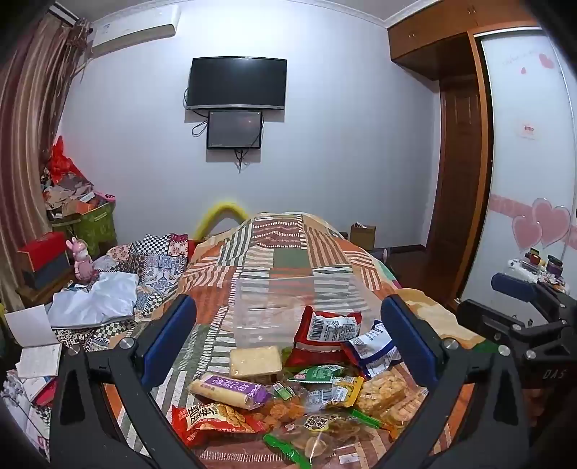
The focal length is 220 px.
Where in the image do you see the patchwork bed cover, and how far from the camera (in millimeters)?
[289,253], 706 millimeters

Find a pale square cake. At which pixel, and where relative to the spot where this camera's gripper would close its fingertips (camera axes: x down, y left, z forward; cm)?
[256,361], offset (14.8, 4.6, 14.4)

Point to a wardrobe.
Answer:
(523, 162)

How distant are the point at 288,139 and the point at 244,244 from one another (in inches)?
45.74

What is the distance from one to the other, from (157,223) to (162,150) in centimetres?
58.3

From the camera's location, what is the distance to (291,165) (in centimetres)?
168.8

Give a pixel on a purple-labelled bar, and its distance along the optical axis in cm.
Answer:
(231, 391), 21.0 cm

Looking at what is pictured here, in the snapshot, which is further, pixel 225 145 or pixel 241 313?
pixel 225 145

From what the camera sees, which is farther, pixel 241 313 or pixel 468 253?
pixel 468 253

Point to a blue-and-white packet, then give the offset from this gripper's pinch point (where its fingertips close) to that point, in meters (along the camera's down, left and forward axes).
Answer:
[373, 346], offset (0.128, -0.121, 0.139)

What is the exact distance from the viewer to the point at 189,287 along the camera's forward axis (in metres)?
0.560

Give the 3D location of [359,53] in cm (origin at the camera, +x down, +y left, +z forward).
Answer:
(-164.2, -64.4, 146.3)

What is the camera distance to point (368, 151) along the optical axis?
5.886 feet

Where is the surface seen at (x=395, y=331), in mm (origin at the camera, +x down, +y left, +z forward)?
(48, -51, 91)

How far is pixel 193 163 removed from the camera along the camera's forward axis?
59.15 inches

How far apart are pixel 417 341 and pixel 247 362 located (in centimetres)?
26.9

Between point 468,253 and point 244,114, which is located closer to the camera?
point 468,253

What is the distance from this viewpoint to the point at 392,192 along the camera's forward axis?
1.989 m

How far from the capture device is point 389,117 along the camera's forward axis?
5.685 feet

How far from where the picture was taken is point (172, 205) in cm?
155.7

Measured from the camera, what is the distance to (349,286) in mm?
579

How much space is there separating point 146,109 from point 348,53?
1.762 metres

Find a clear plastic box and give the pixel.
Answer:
(289, 299)
